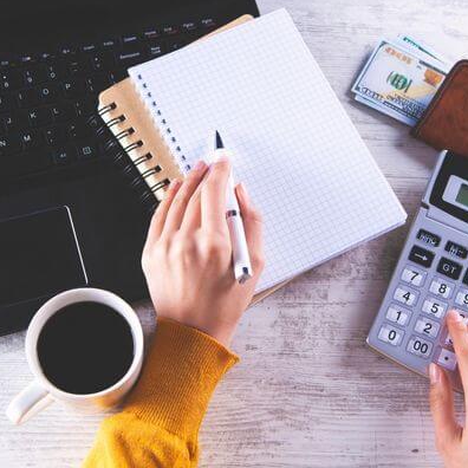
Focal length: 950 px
Less than 0.5 meters from the camera: is that where the white pen near column 233, row 216 is? Yes or no? no
Tell me which of the white coffee mug near column 52, row 392 and the spiral notebook near column 262, row 137 is more distant from the lens. spiral notebook
dist the white coffee mug near column 52, row 392 to the spiral notebook near column 262, row 137, in metres? 0.284
From where this photo was taken, how far away is the point at column 266, row 111, in metres? 0.841
How far are the point at column 62, row 195 and the white pen near column 233, row 216 from each other, in metres? 0.163
What depth would a depth sensor at the camera report for the point at column 62, row 195, in metres? 0.828
